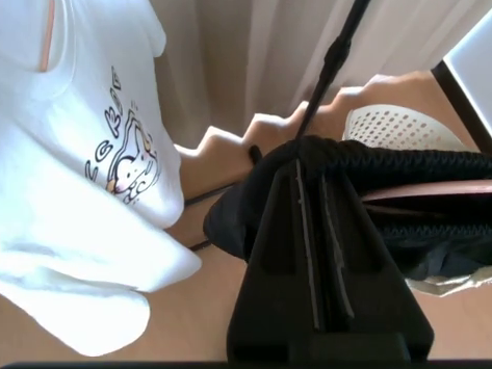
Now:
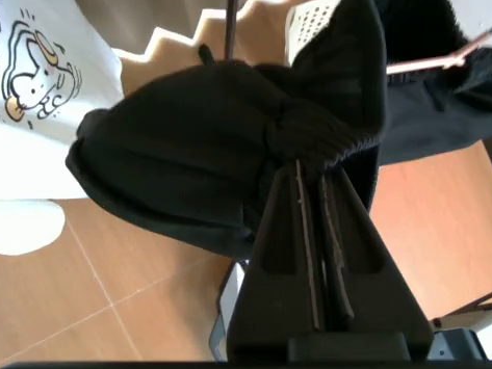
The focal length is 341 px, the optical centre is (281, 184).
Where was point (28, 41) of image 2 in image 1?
[136, 127]
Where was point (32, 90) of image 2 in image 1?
[128, 175]
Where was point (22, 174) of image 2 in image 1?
[119, 257]
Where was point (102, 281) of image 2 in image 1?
out of view
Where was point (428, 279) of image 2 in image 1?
out of view
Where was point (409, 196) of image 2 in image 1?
[465, 299]
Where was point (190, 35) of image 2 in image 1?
[241, 135]
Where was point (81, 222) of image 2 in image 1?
hidden
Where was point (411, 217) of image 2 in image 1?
[470, 323]
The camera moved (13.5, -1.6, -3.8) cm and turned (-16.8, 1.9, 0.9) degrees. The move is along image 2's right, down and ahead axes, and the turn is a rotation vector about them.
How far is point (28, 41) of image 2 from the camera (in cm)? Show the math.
Match in image 1: (136, 127)
Lens distortion: small
Corrected for the turn = (136, 127) rotated by (16.8, -1.9, -0.9) degrees = (105, 16)
Parallax in x = 105 - 28 = 77 px
Pixels from centre = 105 - 281 = -176 px
Depth = (focal length * move right - pixels from centre * move ahead) / parallax = (341 * 13.5 - (-176) * (-3.8)) / 77 = (4603.5 - 668.8) / 77 = 3934.7 / 77 = 51.1 cm
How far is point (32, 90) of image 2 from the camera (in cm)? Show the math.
Match in image 1: (128, 175)
Lens distortion: small
Corrected for the turn = (128, 175) rotated by (16.8, -1.9, -0.9) degrees = (105, 73)
Parallax in x = 105 - 32 = 73 px
Pixels from centre = 105 - 281 = -176 px
Depth = (focal length * move right - pixels from centre * move ahead) / parallax = (341 * 13.5 - (-176) * (-3.8)) / 73 = (4603.5 - 668.8) / 73 = 3934.7 / 73 = 53.9 cm
